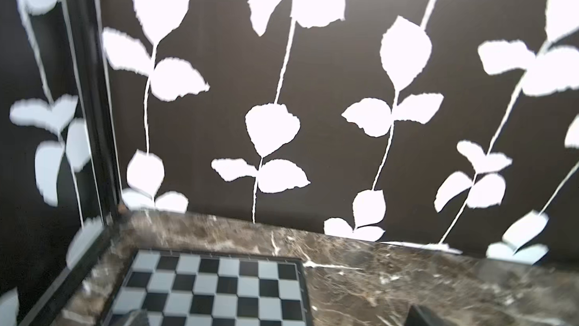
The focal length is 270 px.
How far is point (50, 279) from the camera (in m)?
0.415
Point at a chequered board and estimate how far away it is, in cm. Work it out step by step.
Location: (228, 304)
Opposite edges: (114, 298), (308, 306)
Size in pixels = sqrt((308 - 114)^2 + (306 - 298)^2) = 194 px
Real size: about 26.7 cm
Depth = focal length * real size / size in pixels = 270 * 26.7 / 194 = 37.2 cm
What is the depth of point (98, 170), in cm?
49.9
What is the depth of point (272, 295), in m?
0.396
